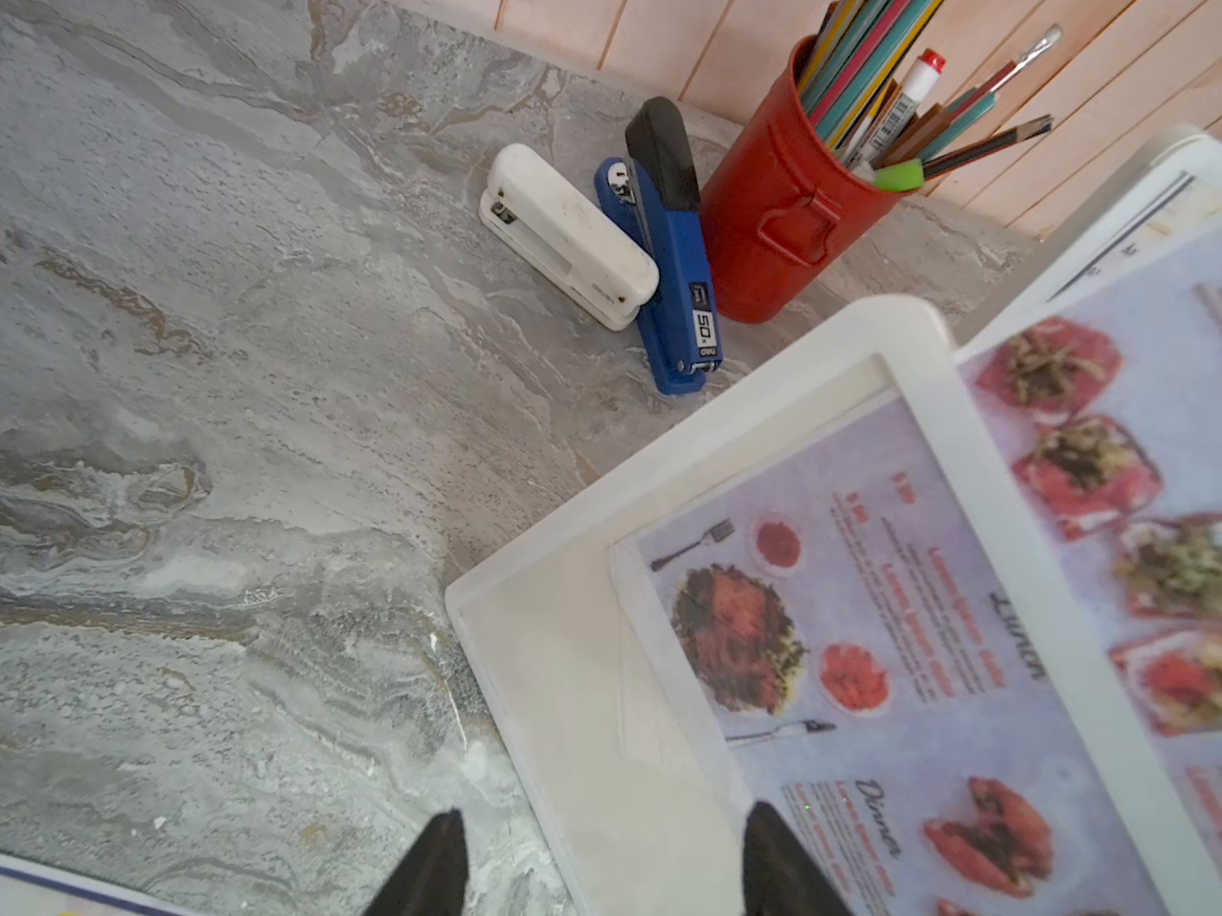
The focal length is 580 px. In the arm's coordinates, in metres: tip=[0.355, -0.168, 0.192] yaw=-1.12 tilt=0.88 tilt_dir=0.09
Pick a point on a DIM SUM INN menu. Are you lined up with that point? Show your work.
DIM SUM INN menu: pixel (1213, 415)
Spot straight below the gripper: (442, 764)
Gap right in the picture ≈ 0.072 m
Gap up in the picture ≈ 0.055 m
Picture right, in the arm's axes = (cos(yaw), sin(yaw)) = (cos(-1.12), sin(-1.12)) = (0.436, -0.900)
Picture up, in the arm's axes = (-sin(yaw), cos(yaw)) = (0.900, 0.436)
Move = gap right × picture right + gap up × picture up = 0.072 × (0.436, -0.900) + 0.055 × (0.900, 0.436) = (0.081, -0.041) m
Goal = tip + move = (0.355, -0.168) + (0.081, -0.041) = (0.436, -0.209) m
Length of the move = √(0.081² + (-0.041)²) = 0.091 m
Lined up (within 0.02 m)? 0.091 ≥ 0.02, so no
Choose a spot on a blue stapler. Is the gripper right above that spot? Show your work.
Blue stapler: pixel (648, 181)
Spot straight below the gripper: (442, 764)
Gap right in the picture ≈ 0.081 m
Gap up in the picture ≈ 0.282 m
Picture right, in the arm's axes = (cos(yaw), sin(yaw)) = (cos(-1.12), sin(-1.12)) = (0.436, -0.900)
Picture up, in the arm's axes = (-sin(yaw), cos(yaw)) = (0.900, 0.436)
Move = gap right × picture right + gap up × picture up = 0.081 × (0.436, -0.900) + 0.282 × (0.900, 0.436) = (0.289, 0.050) m
Goal = tip + move = (0.355, -0.168) + (0.289, 0.050) = (0.644, -0.118) m
Length of the move = √(0.289² + 0.050²) = 0.293 m
Lined up (within 0.02 m)? 0.293 ≥ 0.02, so no
